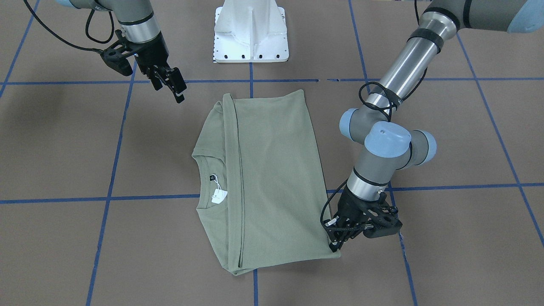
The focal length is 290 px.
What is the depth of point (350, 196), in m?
0.615
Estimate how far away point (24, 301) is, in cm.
69.8
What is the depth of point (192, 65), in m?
1.016
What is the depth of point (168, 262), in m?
0.749
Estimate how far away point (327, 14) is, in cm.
114.7
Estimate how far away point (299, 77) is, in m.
1.013
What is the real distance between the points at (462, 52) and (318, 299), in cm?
102.6
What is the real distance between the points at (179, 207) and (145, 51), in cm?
40.8
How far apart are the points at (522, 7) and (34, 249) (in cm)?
124.1
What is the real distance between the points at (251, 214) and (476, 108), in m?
0.838
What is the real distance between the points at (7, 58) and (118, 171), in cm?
60.3
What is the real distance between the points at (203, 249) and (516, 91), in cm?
117.2
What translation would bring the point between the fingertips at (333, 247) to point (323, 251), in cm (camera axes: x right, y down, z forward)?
-1.8, 2.7, 5.0
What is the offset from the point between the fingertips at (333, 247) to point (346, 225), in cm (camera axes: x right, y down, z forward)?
1.3, -7.2, -7.2
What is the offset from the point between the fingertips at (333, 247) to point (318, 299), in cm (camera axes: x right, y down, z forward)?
-3.7, 13.1, 0.3
